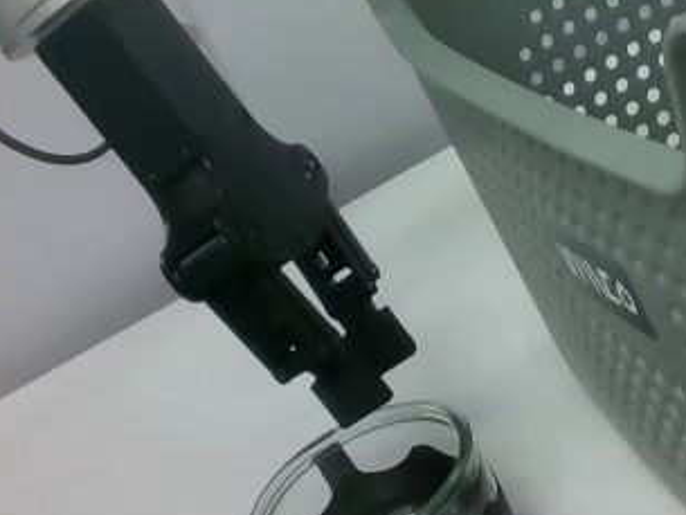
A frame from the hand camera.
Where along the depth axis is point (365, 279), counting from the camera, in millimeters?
Somewhere near 434 mm.
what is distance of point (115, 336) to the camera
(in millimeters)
The camera is 754 mm from point (115, 336).
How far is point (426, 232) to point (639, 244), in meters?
Roughly 0.390 m in a straight line.
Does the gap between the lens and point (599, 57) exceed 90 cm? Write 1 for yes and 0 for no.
0
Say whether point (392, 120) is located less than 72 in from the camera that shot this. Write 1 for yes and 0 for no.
1
